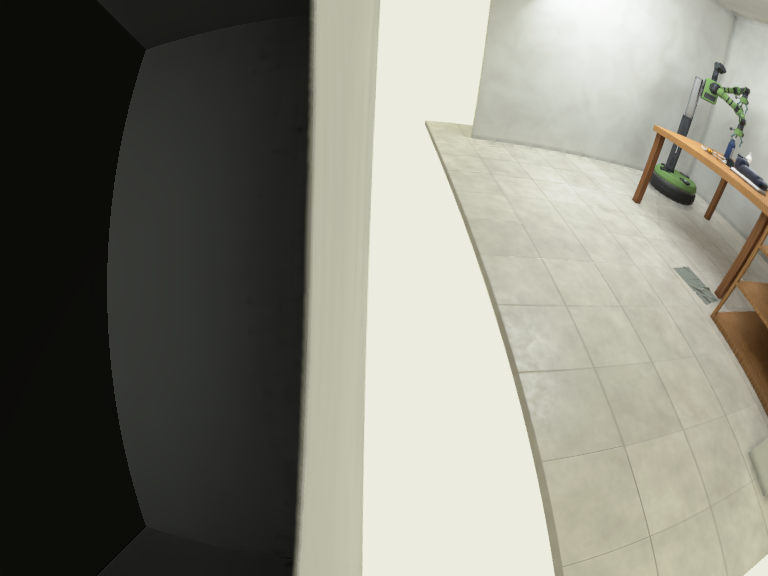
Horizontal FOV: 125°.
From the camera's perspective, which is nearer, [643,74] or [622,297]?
[622,297]

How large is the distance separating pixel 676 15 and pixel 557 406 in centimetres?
413.6

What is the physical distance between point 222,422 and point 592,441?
124.4 cm

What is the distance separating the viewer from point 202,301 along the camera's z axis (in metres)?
0.102

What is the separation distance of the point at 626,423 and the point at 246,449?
1360 millimetres

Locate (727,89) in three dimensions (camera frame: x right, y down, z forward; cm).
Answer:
(346.5, -200.3, 191.1)

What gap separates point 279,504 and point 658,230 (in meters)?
3.008

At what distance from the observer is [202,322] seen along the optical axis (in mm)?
102

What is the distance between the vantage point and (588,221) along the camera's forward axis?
6.860 ft

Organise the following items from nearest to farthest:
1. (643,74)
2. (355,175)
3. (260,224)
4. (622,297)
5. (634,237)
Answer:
(355,175)
(260,224)
(622,297)
(634,237)
(643,74)

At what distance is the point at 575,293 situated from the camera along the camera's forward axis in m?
1.532

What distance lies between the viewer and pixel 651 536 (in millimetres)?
689

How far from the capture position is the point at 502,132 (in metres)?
3.094

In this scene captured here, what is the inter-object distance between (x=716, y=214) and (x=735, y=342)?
8.589 ft

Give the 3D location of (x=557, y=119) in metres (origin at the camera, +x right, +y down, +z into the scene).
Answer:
(1.736, -1.686, 2.956)

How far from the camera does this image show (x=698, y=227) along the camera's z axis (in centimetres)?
233.1

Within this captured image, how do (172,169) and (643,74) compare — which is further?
(643,74)

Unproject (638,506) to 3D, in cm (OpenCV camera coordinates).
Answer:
(82.6, 70.9, 77.6)

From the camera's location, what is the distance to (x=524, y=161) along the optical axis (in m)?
2.808

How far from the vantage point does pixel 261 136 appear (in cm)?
14.9

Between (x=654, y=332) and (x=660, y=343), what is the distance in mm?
70

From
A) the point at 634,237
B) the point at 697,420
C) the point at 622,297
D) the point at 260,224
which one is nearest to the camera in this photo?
the point at 260,224
